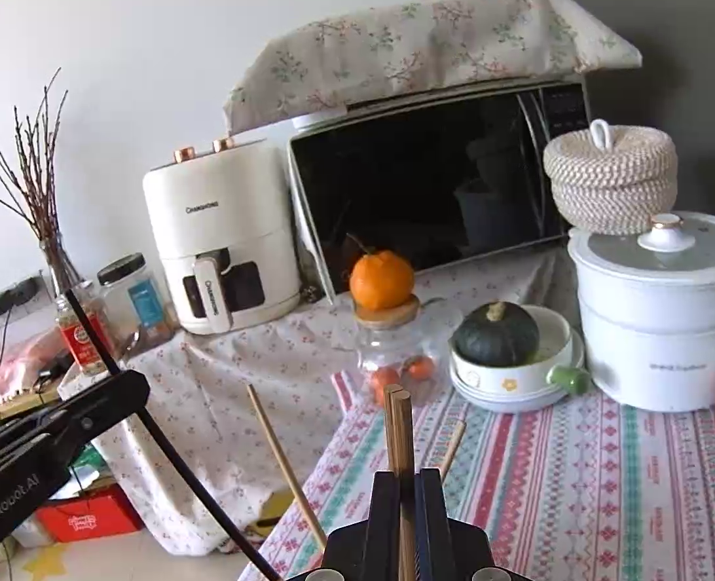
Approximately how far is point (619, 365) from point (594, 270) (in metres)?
0.113

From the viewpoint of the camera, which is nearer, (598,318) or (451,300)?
(598,318)

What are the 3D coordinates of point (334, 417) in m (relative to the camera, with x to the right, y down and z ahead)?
(-0.042, 0.223, 0.840)

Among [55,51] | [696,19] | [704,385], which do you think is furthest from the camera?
[55,51]

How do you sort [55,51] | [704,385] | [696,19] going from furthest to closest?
[55,51], [696,19], [704,385]

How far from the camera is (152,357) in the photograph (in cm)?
77.3

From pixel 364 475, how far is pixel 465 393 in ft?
0.521

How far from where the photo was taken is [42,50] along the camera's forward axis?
81.6 centimetres

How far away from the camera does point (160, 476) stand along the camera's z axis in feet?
2.520

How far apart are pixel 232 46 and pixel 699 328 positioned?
0.934 metres

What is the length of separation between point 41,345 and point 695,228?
1162 mm

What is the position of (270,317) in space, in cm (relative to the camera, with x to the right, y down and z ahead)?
(-14.3, 4.2, 79.4)

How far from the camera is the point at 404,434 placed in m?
0.122

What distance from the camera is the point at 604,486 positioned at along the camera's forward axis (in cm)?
40.7

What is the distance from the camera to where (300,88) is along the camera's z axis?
588mm

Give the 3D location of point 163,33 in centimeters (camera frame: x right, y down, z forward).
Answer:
(-41.0, -54.1, 85.3)

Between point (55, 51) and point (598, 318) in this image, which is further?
point (55, 51)

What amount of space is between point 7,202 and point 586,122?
3.837 ft

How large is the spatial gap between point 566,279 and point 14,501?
825mm

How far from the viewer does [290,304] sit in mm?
811

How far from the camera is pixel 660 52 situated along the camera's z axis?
0.640 meters

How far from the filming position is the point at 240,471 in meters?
0.797
